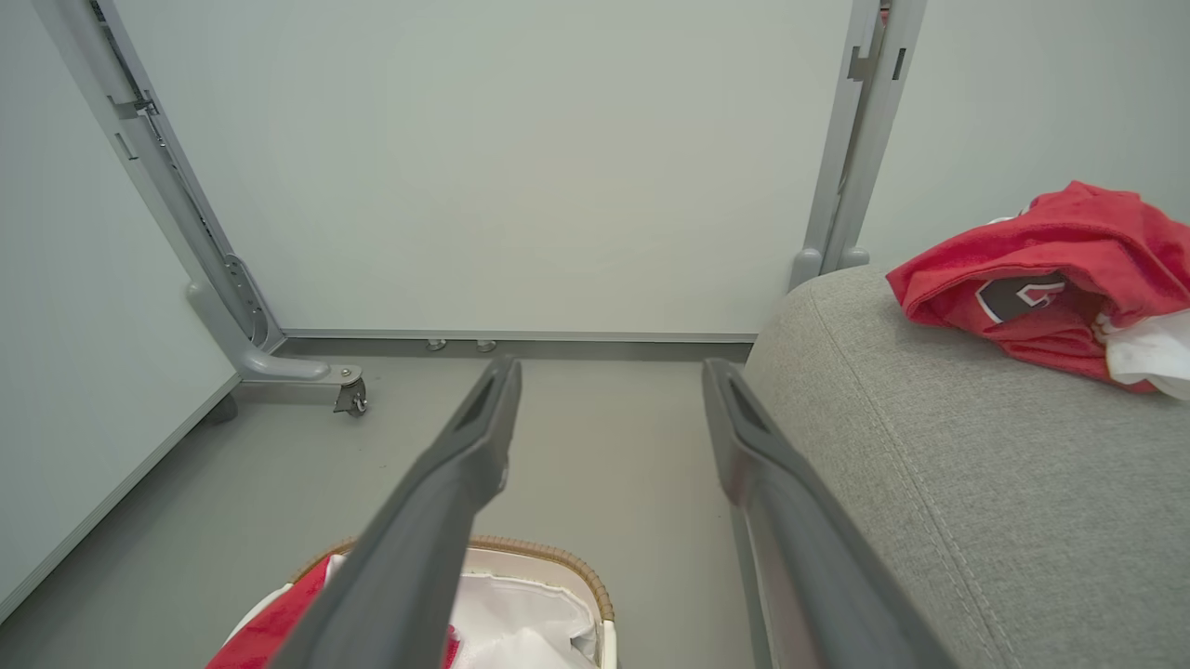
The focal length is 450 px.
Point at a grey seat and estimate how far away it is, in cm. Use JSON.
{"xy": [1001, 465], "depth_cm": 22.9}
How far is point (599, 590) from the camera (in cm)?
38.4
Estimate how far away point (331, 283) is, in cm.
82.3
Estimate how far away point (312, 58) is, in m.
0.599
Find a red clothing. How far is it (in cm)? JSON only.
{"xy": [1018, 282], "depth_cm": 25.0}
